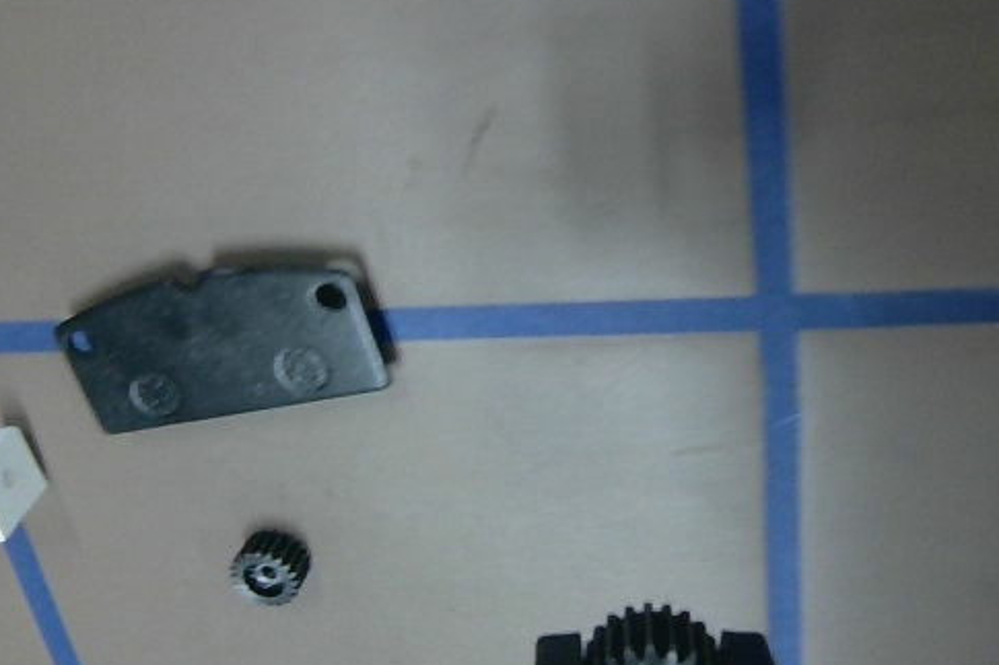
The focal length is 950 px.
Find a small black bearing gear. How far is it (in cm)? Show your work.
Pixel: (270, 569)
Edges: (254, 599), (287, 533)
Size in pixels = √((287 − 254)² + (599 − 533)²) = 74 px
Actual size ≈ 2.3 cm
Distance from the camera = focal length × actual size ÷ size in pixels = 950 × 2.3 ÷ 74 = 29.5 cm
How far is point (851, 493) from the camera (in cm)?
26.6
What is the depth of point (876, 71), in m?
0.219
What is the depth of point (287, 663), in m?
0.316
